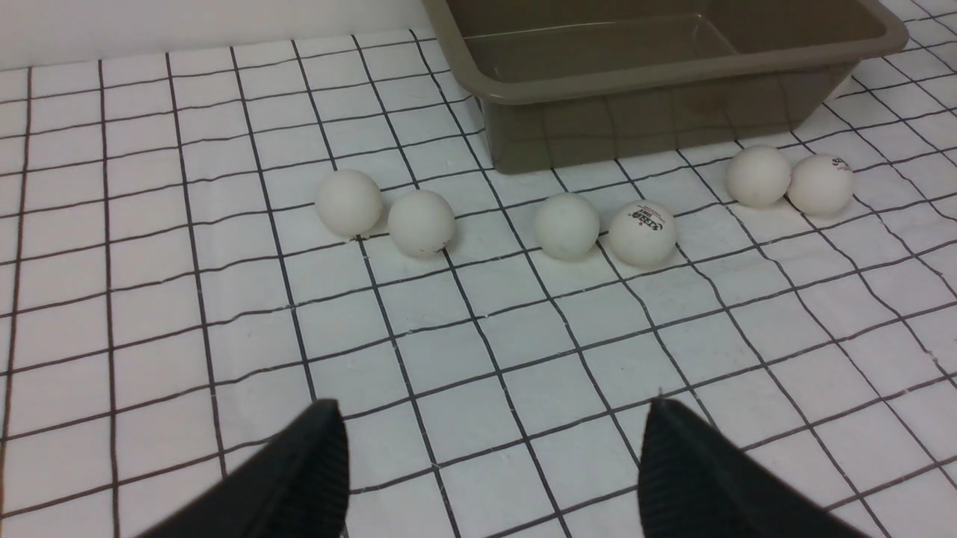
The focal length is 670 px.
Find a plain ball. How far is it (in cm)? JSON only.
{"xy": [566, 217], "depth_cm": 40.3}
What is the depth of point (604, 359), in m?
0.380
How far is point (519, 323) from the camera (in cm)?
39.1
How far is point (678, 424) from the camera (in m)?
0.103
